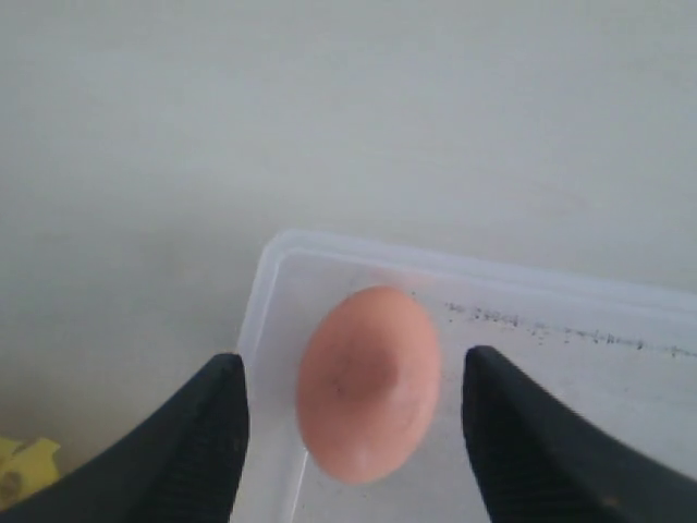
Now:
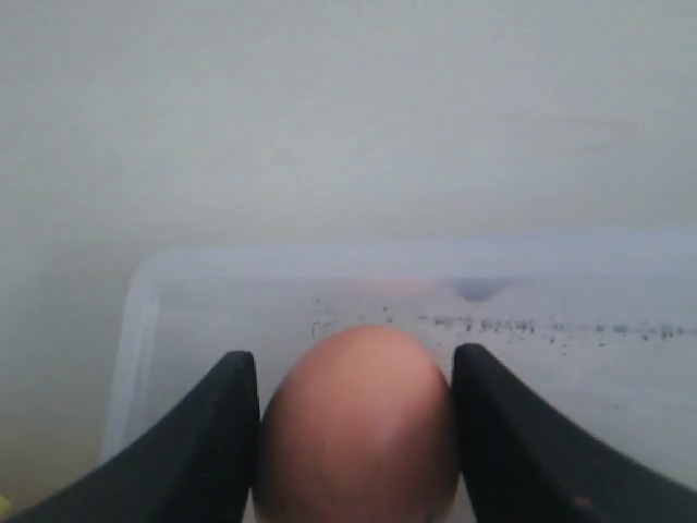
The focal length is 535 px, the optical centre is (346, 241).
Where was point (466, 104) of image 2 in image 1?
[486, 163]
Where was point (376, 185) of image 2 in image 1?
[409, 208]
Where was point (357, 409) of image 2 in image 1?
[427, 371]
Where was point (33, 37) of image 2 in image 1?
out of view
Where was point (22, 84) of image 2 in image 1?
[57, 35]
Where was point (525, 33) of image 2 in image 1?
[535, 122]
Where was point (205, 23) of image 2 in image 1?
[267, 35]
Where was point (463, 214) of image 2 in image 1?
[474, 243]
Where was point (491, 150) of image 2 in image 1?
[500, 202]
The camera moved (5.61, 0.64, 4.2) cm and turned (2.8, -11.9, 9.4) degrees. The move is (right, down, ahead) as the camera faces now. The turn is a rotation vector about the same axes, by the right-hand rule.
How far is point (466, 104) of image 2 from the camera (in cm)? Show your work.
In image 1: (486, 163)
Lens distortion: small
Corrected for the turn = (486, 163) rotated by (-2.8, 11.9, -9.4) degrees = (597, 152)
Parallax in x = 597 - 466 = 131 px
Pixels from centre = 597 - 346 = 251 px
Depth = (focal length · move right - pixels from centre · move ahead) / parallax = (535 · 5.61 - 251 · 4.2) / 131 = (3001.35 - 1054.2) / 131 = 1947.15 / 131 = 14.9 cm
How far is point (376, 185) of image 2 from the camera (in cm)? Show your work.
In image 1: (409, 208)
Lens distortion: small
Corrected for the turn = (409, 208) rotated by (-2.8, 11.9, -9.4) degrees = (521, 214)
Parallax in x = 521 - 376 = 145 px
Pixels from centre = 521 - 346 = 175 px
Depth = (focal length · move right - pixels from centre · move ahead) / parallax = (535 · 5.61 - 175 · 4.2) / 145 = (3001.35 - 735) / 145 = 2266.35 / 145 = 15.6 cm
